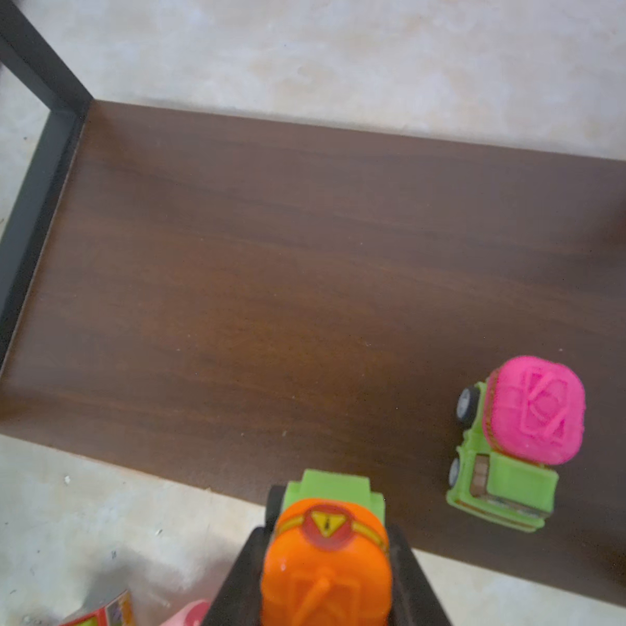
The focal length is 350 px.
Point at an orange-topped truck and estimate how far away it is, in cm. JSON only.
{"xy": [325, 568], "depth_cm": 6.2}
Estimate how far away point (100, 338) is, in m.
0.159
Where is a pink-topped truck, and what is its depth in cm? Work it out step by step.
Pixel: (517, 444)
Edges: (490, 521), (538, 357)
Size in pixels = sqrt((538 - 490)^2 + (521 - 357)^2) = 171 px
Physical size: about 5.3 cm
Depth = focal length * physical size / size in pixels = 350 * 5.3 / 171 = 10.8 cm
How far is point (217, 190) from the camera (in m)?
0.171
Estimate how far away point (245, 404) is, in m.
0.147
